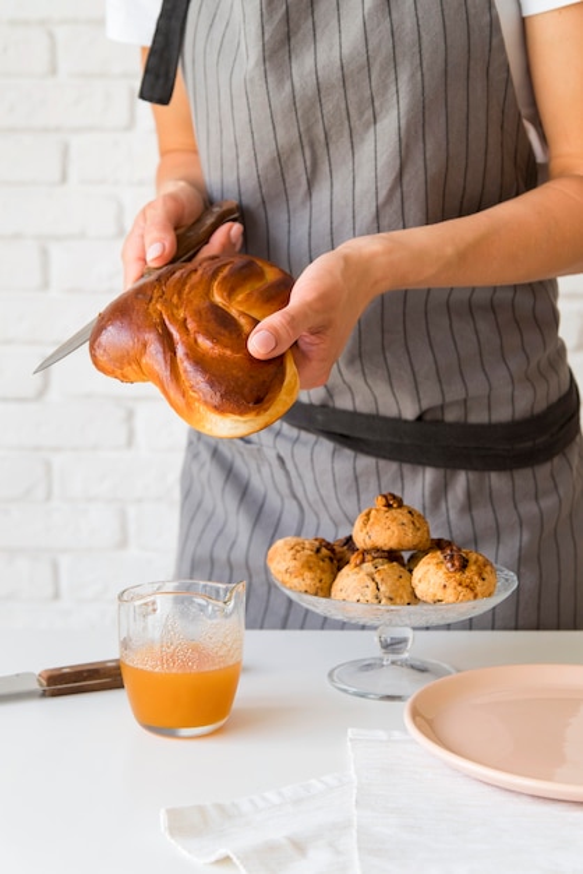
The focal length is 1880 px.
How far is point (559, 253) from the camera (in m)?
1.857
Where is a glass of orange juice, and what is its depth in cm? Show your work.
Pixel: (182, 654)
Edge pixels: (177, 736), (186, 580)
Apparent size = √((186 - 177)² + (736 - 580)²) = 156 px
True size ≈ 12.8 cm
Depth = focal length · true size / apparent size = 1880 · 12.8 / 156 = 154.3 cm
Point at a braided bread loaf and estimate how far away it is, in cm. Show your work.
Pixel: (201, 341)
Edge pixels: (112, 302), (296, 386)
Apparent size = √((296 - 112)² + (386 - 302)²) = 202 px
True size ≈ 17.1 cm
Depth = focal length · true size / apparent size = 1880 · 17.1 / 202 = 159.1 cm
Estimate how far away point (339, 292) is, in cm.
161.8
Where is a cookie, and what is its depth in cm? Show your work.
Pixel: (453, 575)
Edge pixels: (412, 577), (495, 574)
Apparent size = √((495 - 412)² + (577 - 574)²) = 83 px
True size ≈ 6.9 cm
Depth = focal length · true size / apparent size = 1880 · 6.9 / 83 = 156.3 cm
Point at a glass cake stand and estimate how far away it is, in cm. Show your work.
Pixel: (398, 638)
Edge pixels: (328, 675), (515, 588)
Apparent size = √((515 - 328)² + (675 - 588)²) = 206 px
True size ≈ 17.9 cm
Depth = focal length · true size / apparent size = 1880 · 17.9 / 206 = 163.4 cm
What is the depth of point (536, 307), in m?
2.002
